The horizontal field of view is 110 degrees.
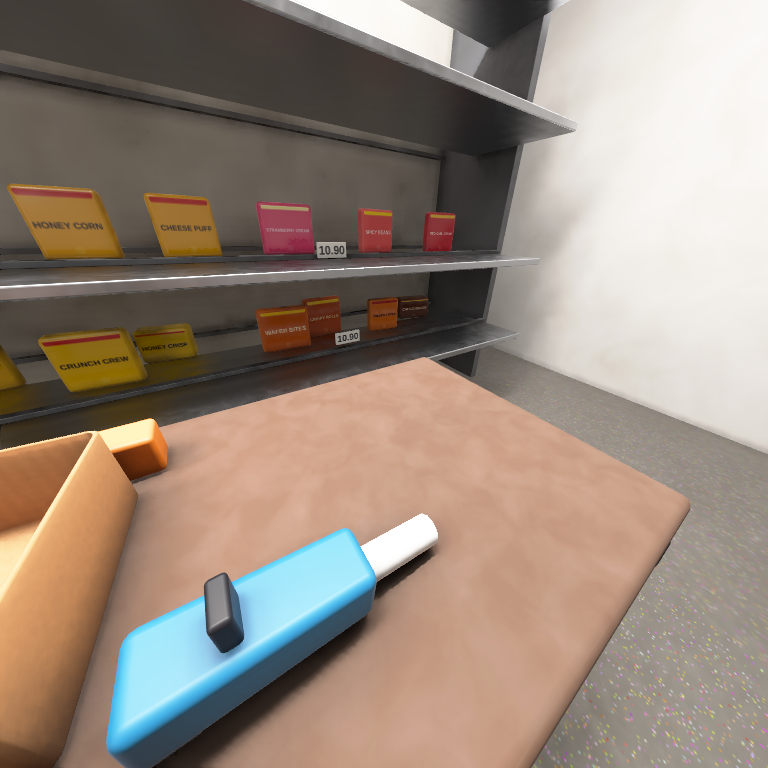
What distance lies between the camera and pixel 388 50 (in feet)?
2.227

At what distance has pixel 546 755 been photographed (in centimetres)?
62.7

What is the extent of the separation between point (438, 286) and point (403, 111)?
113.7 centimetres

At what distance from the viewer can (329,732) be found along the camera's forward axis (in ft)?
0.514

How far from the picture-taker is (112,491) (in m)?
0.244

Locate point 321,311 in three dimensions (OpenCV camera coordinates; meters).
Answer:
(-0.326, -0.378, 1.405)

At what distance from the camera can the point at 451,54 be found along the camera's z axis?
1515mm

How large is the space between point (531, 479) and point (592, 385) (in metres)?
2.396

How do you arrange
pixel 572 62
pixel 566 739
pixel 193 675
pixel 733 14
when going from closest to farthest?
pixel 193 675 < pixel 566 739 < pixel 733 14 < pixel 572 62

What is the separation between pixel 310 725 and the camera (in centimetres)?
15.9

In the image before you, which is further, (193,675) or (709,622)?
(709,622)

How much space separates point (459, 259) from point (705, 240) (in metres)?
1.520

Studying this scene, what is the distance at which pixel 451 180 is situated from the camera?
1718 mm

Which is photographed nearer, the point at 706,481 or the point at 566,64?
the point at 706,481

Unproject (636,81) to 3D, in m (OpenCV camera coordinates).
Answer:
(1.487, -1.781, 1.585)

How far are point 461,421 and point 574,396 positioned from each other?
208.3 cm

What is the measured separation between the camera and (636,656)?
0.778m

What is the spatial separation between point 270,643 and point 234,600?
3.1cm

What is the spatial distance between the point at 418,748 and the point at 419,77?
1251 millimetres

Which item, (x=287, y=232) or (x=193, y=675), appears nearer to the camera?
(x=193, y=675)

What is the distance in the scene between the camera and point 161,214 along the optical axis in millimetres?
916

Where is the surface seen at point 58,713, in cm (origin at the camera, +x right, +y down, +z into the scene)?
(-18.1, 18.3, 14.9)

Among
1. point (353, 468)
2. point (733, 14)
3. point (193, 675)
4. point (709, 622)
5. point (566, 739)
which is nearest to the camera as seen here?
point (193, 675)
